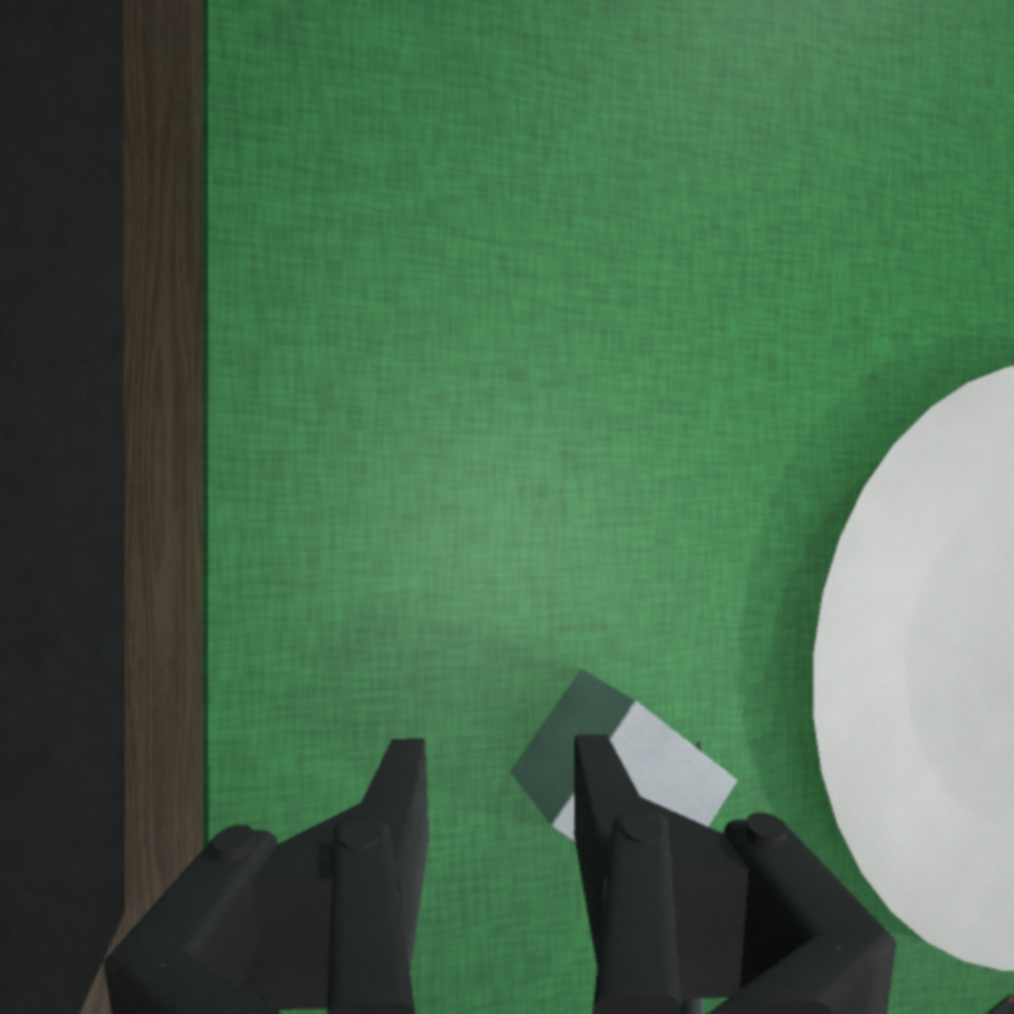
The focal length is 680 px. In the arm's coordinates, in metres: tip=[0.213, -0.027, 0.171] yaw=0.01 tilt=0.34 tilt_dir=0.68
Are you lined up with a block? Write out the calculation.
Block: pixel (638, 746)
Where the gripper would land: (404, 648)
Offset right in the image ≈ 0.061 m
Offset up in the image ≈ -0.026 m
Image right, in the arm's axes = (cos(yaw), sin(yaw)) = (cos(0.01), sin(0.01)) = (1.000, 0.010)
Image up, in the arm's axes = (-sin(yaw), cos(yaw)) = (-0.010, 1.000)
Move = offset right · image right + offset up · image up = 0.061 · (1.000, 0.010) + (-0.026) · (-0.010, 1.000) = (0.061, -0.025) m
Goal = tip + move = (0.213, -0.027) + (0.061, -0.025) = (0.274, -0.052) m
Length of the move = √(0.061² + (-0.025)²) = 0.066 m
Lined up (within 0.02 m)? 0.066 ≥ 0.02, so no
